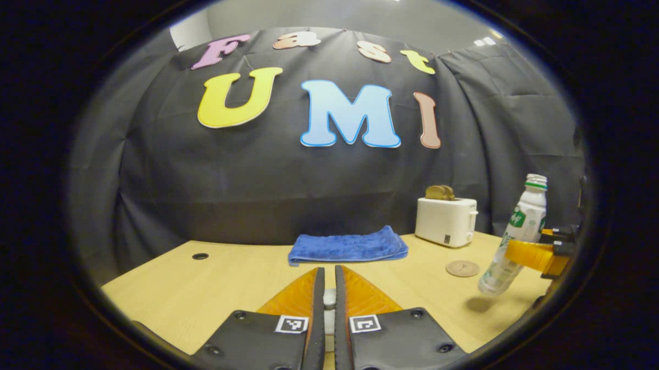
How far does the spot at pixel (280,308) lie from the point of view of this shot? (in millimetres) Approximately 65 mm.
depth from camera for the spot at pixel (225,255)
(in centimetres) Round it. Approximately 45 cm.
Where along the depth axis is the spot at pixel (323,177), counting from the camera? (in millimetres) Approximately 591 mm.
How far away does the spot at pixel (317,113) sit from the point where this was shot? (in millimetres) Approximately 593 mm.
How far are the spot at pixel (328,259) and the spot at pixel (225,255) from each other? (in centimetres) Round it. Approximately 34 cm.
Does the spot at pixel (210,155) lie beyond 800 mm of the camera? Nope.
